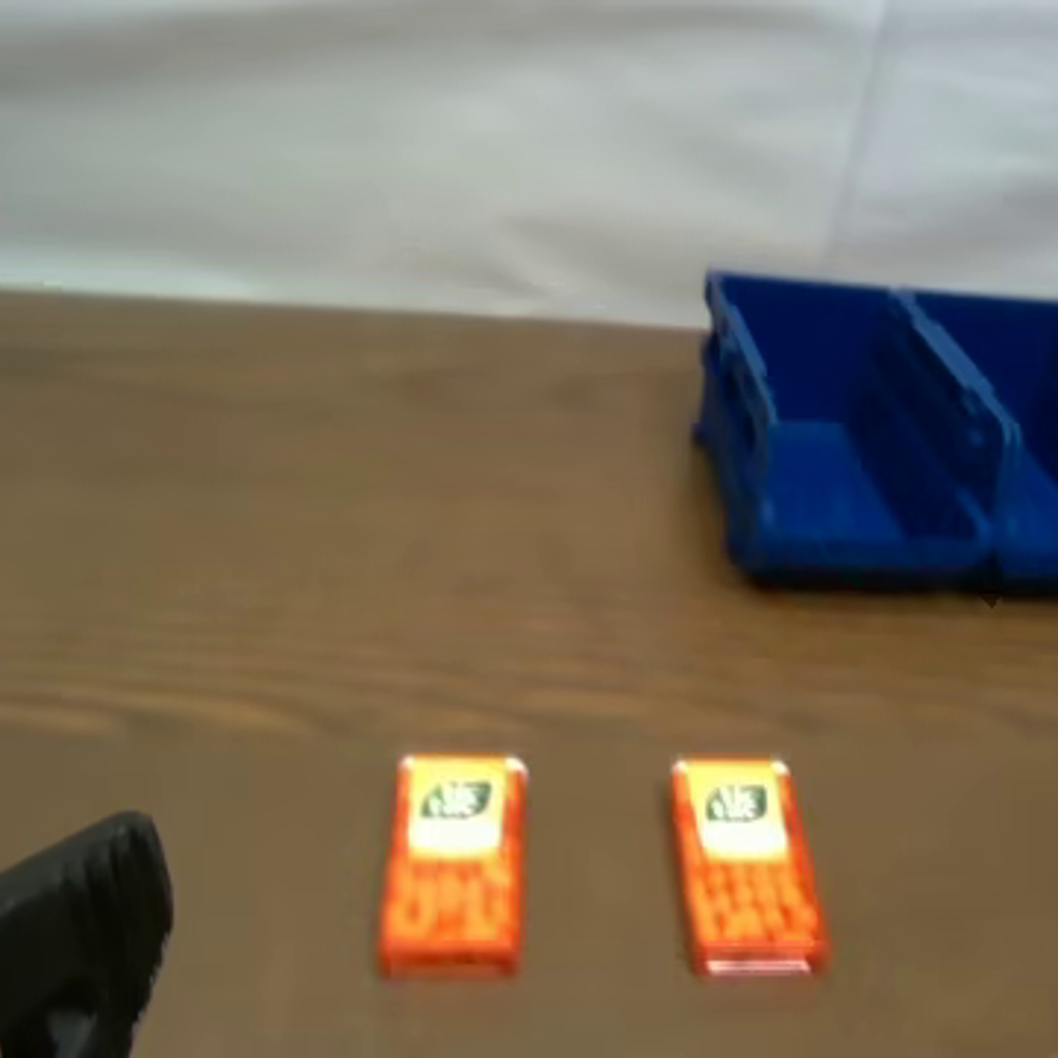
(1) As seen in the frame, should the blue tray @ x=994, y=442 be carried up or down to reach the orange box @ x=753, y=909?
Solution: Down
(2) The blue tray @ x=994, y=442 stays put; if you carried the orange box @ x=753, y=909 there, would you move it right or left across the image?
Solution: Right
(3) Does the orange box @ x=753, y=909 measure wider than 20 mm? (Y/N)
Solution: Y
